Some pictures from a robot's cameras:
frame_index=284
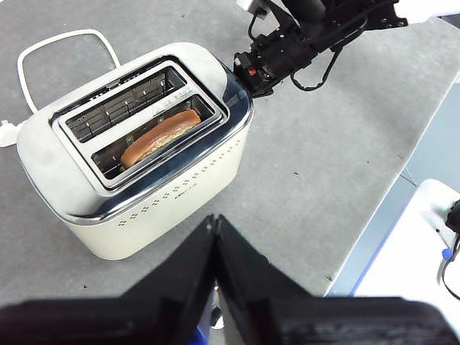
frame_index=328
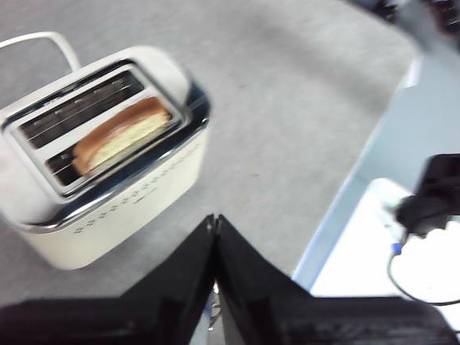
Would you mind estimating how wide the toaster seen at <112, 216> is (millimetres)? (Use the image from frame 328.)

about 252 mm

